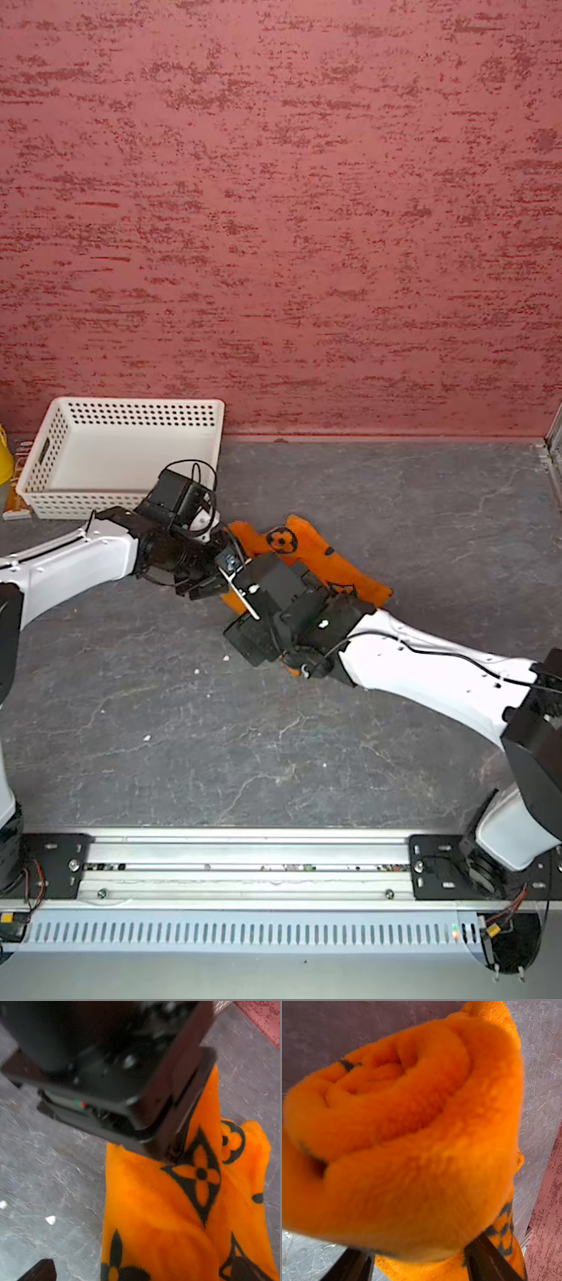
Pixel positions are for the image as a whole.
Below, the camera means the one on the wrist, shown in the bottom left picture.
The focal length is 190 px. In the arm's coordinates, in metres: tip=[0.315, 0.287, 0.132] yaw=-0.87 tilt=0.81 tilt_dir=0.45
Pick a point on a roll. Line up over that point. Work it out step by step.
Roll: at (166, 1230)
Where the gripper would land: (127, 1259)
Error right in the image ≈ 0.025 m
Error up in the image ≈ 0.018 m
Image right, in the arm's axes = (cos(yaw), sin(yaw)) = (cos(-0.87), sin(-0.87)) = (0.645, -0.764)
Image up, in the arm's axes = (-sin(yaw), cos(yaw)) = (0.764, 0.645)
Move = error right × image right + error up × image up = 0.025 × (0.645, -0.764) + 0.018 × (0.764, 0.645) = (0.030, -0.007) m
Target = tip + move = (0.315, 0.287) + (0.030, -0.007) = (0.345, 0.280) m
Length of the move = √(0.030² + (-0.007)²) = 0.031 m
Lined up already (within 0.02 m)? 0.031 ≥ 0.02, so no
